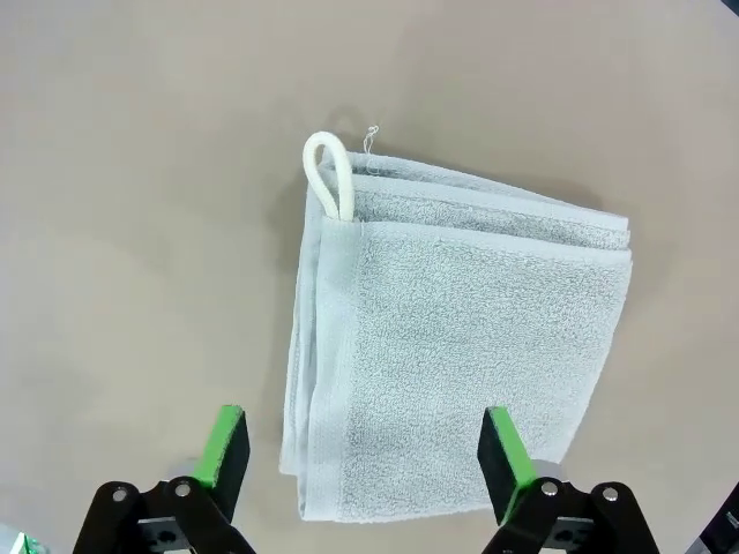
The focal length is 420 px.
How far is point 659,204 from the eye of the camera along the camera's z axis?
20.0 centimetres

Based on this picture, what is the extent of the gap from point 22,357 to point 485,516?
1.149 ft

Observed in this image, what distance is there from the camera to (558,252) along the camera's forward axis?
19.2 centimetres

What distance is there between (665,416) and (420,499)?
200mm

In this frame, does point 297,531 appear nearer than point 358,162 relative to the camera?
No

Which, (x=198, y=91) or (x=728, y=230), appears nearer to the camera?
(x=198, y=91)

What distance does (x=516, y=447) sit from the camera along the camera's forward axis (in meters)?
0.106

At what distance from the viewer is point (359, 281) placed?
0.189 metres

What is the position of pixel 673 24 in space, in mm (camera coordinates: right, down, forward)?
(178, -154, 163)

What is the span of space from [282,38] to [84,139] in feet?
0.376

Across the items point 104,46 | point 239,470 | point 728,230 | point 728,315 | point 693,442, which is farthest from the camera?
point 693,442

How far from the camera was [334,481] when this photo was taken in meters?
0.220

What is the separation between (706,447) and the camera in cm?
27.7

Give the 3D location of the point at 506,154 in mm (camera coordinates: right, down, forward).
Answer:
(65, -63, 188)

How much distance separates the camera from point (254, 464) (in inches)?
9.50

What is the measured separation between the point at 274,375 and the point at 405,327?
0.078m

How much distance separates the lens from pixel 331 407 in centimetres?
20.9

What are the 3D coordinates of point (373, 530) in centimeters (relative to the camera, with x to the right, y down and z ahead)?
(0.1, 17.8, 26.8)

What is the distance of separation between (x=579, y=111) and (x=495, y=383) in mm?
149

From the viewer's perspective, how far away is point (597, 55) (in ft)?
0.563

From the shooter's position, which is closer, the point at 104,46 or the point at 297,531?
the point at 104,46

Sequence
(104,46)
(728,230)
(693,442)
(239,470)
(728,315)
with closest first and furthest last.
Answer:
(239,470), (104,46), (728,230), (728,315), (693,442)

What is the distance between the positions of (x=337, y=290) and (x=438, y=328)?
5.1cm
